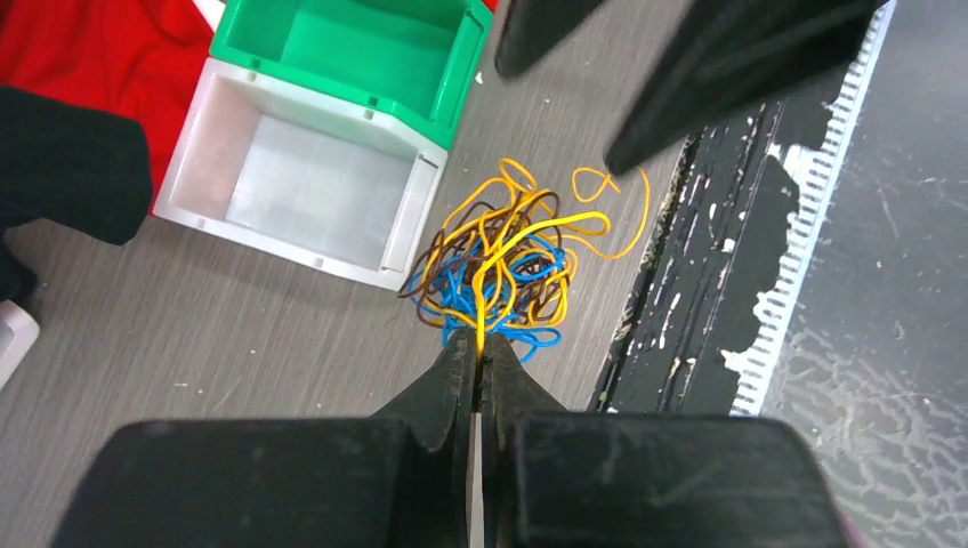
Q1. Jaw opening for the white bin at pixel 304,176? Reply in plain English.
A1. In reality, the white bin at pixel 304,176 is 11.9 centimeters wide.

Q2. How long is the white bin at pixel 304,176 in actual size? Reply in plain English.
A2. The span of the white bin at pixel 304,176 along its longest direction is 18.4 centimeters.

